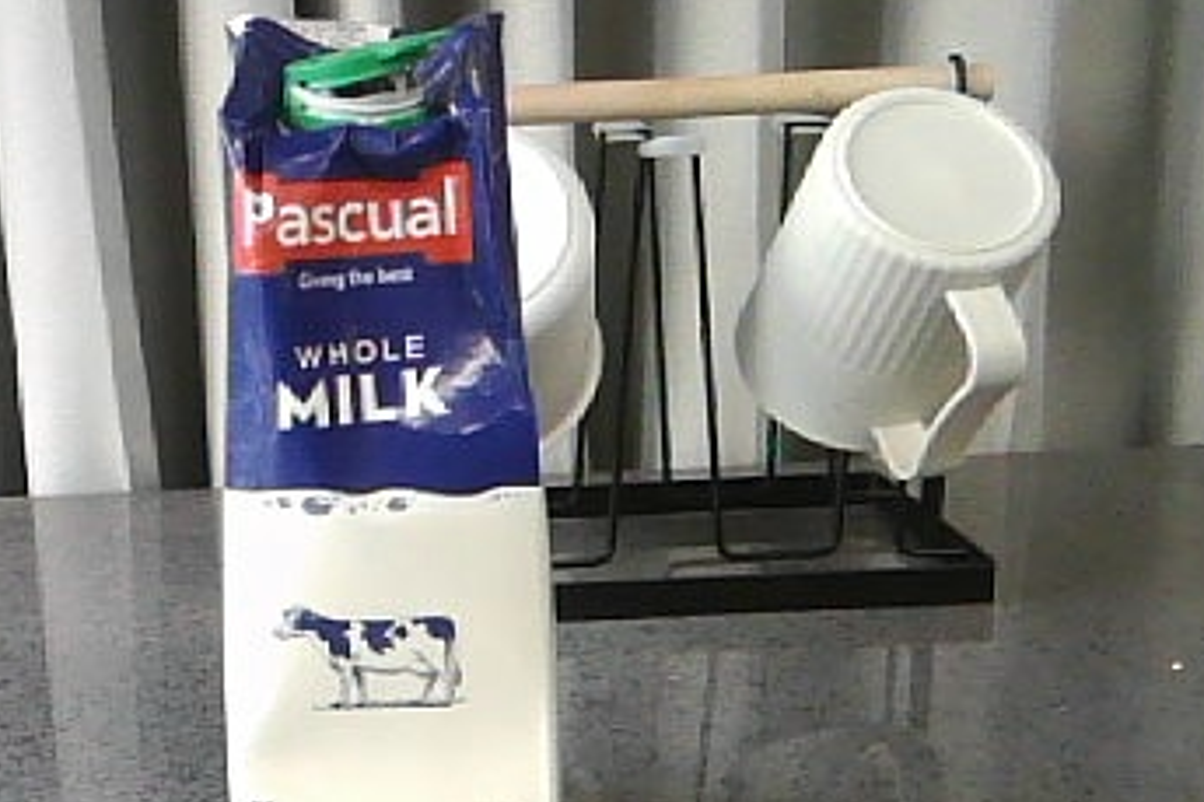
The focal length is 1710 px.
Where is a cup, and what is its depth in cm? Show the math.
Position in the image: (880, 337)
Endpoints: (834, 447), (989, 105)
Size in pixels = sqrt((989 - 834)**2 + (447 - 105)**2) = 375 px
Physical size ~ 11.9 cm
Distance from the camera = focal length * physical size / size in pixels = 1710 * 11.9 / 375 = 54.3 cm
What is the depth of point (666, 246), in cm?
74.9
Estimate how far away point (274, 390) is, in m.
0.347
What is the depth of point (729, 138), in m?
0.734
